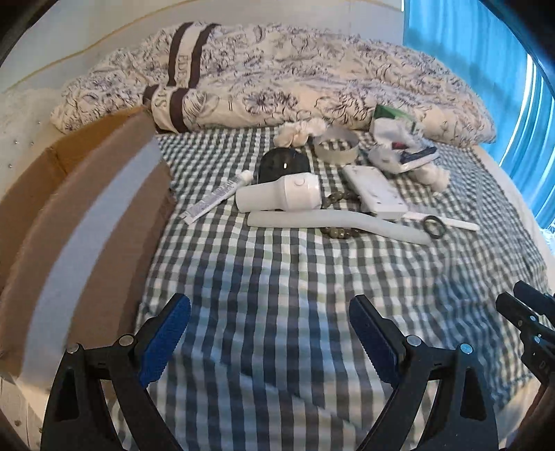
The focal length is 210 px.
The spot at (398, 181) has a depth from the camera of 29.2 cm.
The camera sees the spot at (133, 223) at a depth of 17.0 cm.
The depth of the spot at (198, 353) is 15.2 cm.
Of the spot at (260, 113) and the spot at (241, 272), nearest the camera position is the spot at (241, 272).
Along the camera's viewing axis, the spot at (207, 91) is 41.5 cm out.
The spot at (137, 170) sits 17.3 cm from the camera.
